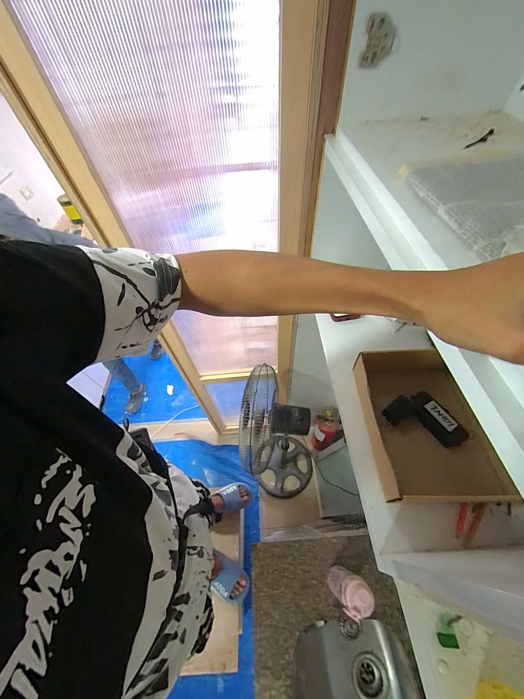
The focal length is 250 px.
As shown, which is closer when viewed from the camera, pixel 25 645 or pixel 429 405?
pixel 25 645

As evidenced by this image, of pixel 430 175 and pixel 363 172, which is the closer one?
pixel 430 175

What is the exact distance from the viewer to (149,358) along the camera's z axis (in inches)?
101.12

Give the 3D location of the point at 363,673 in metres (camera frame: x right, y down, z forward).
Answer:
(0.353, 1.131, 0.868)

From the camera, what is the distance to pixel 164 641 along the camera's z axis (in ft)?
1.095

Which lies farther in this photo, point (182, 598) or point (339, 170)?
point (339, 170)

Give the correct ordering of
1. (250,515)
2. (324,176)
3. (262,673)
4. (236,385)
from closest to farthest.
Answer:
1. (324,176)
2. (262,673)
3. (236,385)
4. (250,515)

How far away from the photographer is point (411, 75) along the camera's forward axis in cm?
42.7

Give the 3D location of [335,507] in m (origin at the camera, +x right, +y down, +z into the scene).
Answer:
(0.464, 1.018, 1.609)

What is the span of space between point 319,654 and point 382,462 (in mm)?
1045

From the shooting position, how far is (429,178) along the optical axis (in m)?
0.303

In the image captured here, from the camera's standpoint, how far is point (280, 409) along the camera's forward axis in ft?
3.297

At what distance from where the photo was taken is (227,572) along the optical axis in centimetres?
105.1

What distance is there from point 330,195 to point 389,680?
1515mm

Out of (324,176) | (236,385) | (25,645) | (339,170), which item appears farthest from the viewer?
(236,385)

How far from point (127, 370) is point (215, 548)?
1.439m

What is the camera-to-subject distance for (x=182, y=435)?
2.072 m

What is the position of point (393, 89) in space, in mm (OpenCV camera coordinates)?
(226, -447, 443)

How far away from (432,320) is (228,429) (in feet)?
6.512

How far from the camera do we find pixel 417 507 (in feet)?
1.381

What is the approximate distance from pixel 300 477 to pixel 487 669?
1614mm

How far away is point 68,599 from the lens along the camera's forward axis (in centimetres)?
20.2

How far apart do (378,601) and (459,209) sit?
1075 millimetres
